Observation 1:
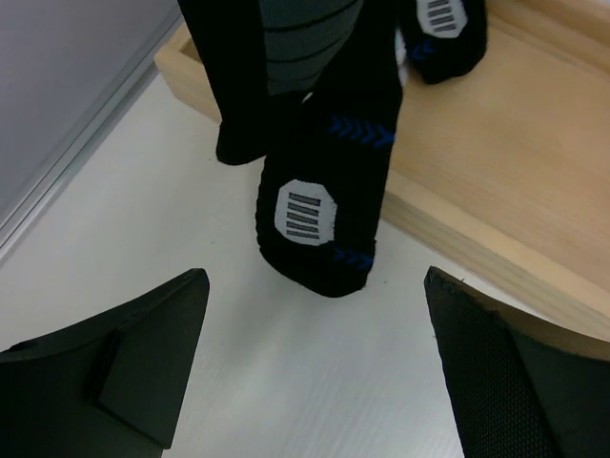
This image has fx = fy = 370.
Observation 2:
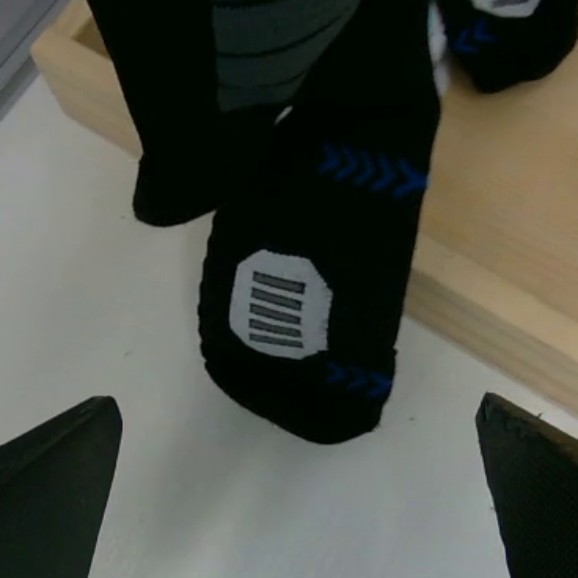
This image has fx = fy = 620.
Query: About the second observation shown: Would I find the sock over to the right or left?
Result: right
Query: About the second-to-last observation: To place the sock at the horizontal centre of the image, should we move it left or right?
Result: left
